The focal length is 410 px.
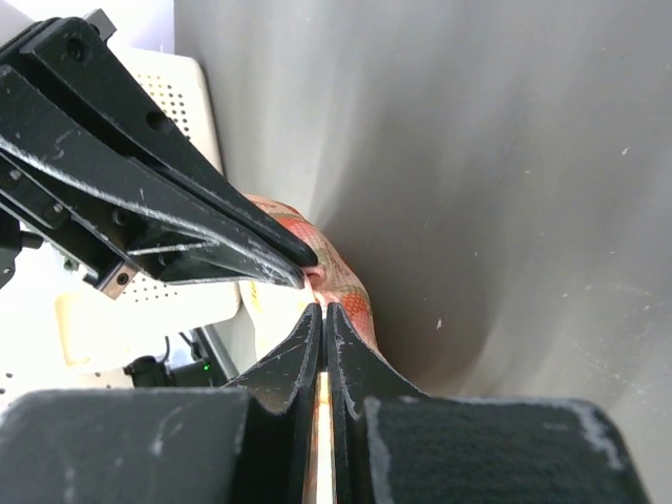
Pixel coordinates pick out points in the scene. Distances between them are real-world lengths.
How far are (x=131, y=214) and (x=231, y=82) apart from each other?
12.65 inches

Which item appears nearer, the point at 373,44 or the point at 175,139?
the point at 175,139

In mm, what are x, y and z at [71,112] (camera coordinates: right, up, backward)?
(-94, 51, -145)

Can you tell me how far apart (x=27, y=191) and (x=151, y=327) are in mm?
329

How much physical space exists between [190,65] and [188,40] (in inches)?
3.12

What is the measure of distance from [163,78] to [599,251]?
18.88 inches

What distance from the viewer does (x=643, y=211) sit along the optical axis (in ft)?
0.494

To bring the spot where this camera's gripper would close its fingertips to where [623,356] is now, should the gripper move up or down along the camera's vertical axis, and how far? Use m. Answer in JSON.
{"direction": "down", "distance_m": 0.020}

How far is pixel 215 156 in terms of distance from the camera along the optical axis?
0.492 m

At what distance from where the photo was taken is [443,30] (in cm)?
21.1

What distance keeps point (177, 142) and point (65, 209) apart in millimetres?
52

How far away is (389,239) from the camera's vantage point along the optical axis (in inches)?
10.67

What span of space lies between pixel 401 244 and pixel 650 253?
0.134 meters

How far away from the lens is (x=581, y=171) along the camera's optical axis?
0.166 m

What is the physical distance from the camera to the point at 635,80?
146mm

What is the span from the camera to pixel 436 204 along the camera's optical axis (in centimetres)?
23.3

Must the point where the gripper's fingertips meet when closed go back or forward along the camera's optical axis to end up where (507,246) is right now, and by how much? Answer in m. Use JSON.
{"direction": "forward", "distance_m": 0.050}

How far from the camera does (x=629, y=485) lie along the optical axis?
0.098 feet

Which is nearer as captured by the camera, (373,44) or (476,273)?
(476,273)

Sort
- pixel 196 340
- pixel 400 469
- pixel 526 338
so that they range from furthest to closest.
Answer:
pixel 196 340, pixel 526 338, pixel 400 469

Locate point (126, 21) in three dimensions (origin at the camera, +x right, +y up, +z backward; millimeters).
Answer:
(-320, 358, -621)

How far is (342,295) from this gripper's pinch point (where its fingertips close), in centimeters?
2.0

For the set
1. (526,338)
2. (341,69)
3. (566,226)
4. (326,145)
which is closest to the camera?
(566,226)

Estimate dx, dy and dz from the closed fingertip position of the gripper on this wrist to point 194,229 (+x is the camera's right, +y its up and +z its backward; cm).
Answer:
(-4.9, 3.0, -0.4)

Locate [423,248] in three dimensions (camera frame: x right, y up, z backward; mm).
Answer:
(52, 4, -246)

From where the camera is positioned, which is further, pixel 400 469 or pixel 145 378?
pixel 145 378

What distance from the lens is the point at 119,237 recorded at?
0.573 ft
